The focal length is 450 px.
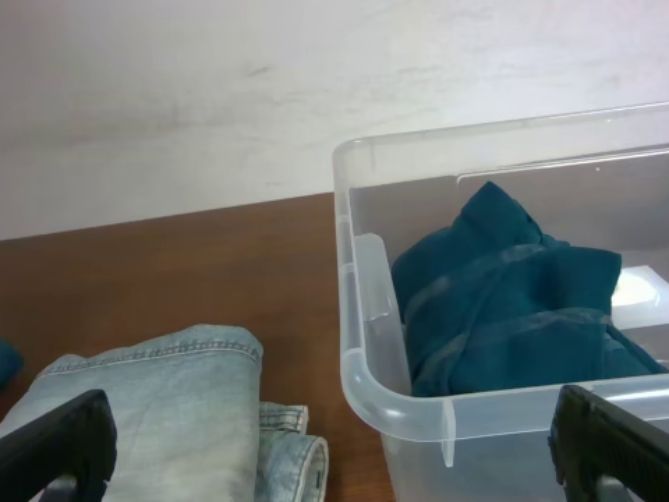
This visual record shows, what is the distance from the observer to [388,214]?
14.66 inches

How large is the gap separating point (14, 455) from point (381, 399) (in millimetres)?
97

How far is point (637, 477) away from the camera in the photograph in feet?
0.228

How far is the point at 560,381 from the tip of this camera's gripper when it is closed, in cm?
16.9

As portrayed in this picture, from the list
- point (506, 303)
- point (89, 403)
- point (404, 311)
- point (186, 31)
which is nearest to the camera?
point (89, 403)

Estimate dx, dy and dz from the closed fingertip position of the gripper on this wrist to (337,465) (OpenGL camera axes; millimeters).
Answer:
(2, -95, -177)

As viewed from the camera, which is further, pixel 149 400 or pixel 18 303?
pixel 18 303

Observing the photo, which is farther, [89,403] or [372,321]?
[372,321]

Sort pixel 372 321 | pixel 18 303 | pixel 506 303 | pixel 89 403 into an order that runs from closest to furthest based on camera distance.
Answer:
pixel 89 403 → pixel 372 321 → pixel 506 303 → pixel 18 303

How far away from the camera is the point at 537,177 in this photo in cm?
36.5

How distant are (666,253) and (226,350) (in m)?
0.390

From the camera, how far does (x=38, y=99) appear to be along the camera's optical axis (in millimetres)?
542

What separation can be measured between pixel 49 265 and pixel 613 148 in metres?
0.603

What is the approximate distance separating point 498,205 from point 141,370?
0.889ft

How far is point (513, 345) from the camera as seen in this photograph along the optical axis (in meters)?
0.244

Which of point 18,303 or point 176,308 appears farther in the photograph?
point 18,303

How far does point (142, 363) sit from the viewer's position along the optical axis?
0.977ft

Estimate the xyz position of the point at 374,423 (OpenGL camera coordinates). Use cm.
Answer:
(1.2, -5.3, -13.9)

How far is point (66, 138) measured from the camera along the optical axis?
1.852 ft

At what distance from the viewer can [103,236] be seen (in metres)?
0.596

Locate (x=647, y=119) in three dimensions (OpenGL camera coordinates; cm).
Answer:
(24.3, 10.2, -34.7)

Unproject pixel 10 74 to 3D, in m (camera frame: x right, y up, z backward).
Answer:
(-0.379, 0.207, -0.528)

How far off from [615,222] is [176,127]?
0.495 metres

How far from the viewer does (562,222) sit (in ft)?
1.272

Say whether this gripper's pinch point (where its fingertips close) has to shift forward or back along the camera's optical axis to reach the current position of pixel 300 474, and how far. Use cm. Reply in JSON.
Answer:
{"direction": "forward", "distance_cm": 14.0}

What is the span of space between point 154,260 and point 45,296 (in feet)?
0.379

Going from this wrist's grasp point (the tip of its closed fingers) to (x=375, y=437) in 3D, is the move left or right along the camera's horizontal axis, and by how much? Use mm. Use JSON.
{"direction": "right", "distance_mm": 26}
